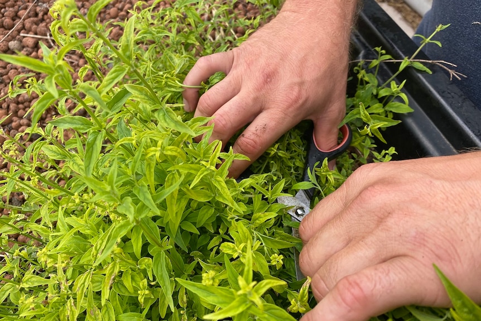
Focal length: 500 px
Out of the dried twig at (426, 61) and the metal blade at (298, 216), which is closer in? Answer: The metal blade.
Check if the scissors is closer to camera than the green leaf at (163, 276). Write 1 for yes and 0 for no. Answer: 0
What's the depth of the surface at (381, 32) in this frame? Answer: 0.573 meters.
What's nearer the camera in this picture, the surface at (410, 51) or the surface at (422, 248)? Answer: The surface at (422, 248).
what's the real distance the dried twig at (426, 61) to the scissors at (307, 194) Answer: 0.193 meters.
